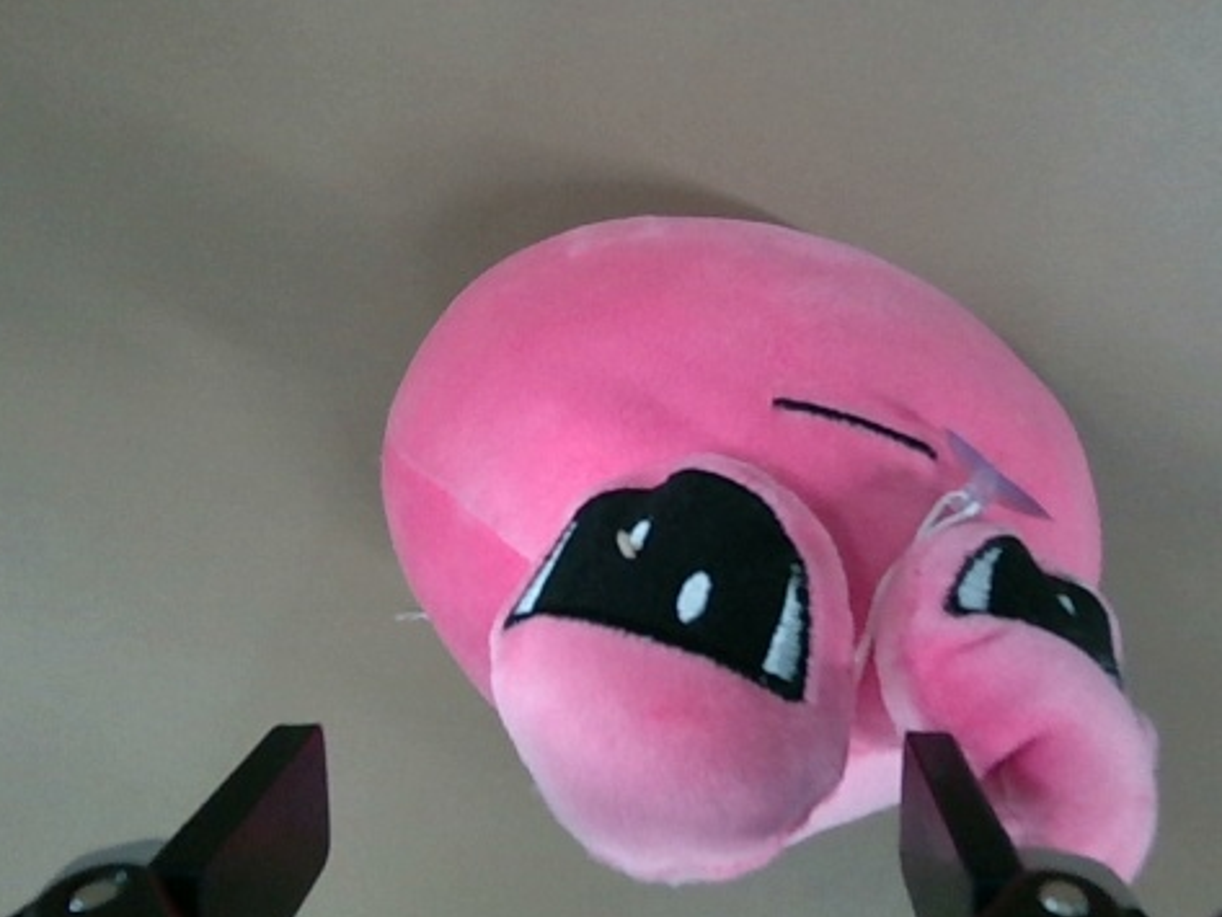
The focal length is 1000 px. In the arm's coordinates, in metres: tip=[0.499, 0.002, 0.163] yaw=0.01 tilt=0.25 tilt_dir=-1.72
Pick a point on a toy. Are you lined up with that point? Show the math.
Toy: at (740, 512)
Spot straight below the gripper: (625, 757)
Offset right in the image ≈ 0.019 m
Offset up in the image ≈ 0.040 m
Image right, in the arm's axes = (cos(yaw), sin(yaw)) = (cos(0.01), sin(0.01)) = (1.000, 0.010)
Image up, in the arm's axes = (-sin(yaw), cos(yaw)) = (-0.010, 1.000)
Move = offset right × image right + offset up × image up = 0.019 × (1.000, 0.010) + 0.040 × (-0.010, 1.000) = (0.019, 0.040) m
New position = tip + move = (0.499, 0.002) + (0.019, 0.040) = (0.518, 0.042) m
Length of the move = √(0.019² + 0.040²) = 0.044 m
Lined up (within 0.02 m)? 0.044 ≥ 0.02, so no
